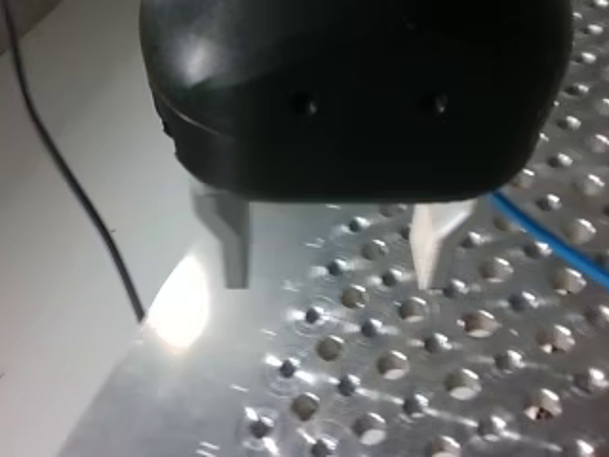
The spot at pixel column 318, row 324 has a depth from the camera of 7in.
The depth of the spot at pixel column 200, row 244 is 9in.
In camera coordinates, the spot at pixel column 585, row 21 has a depth of 10in.
The distance between the lens and the spot at pixel column 372, row 391 is 7in.
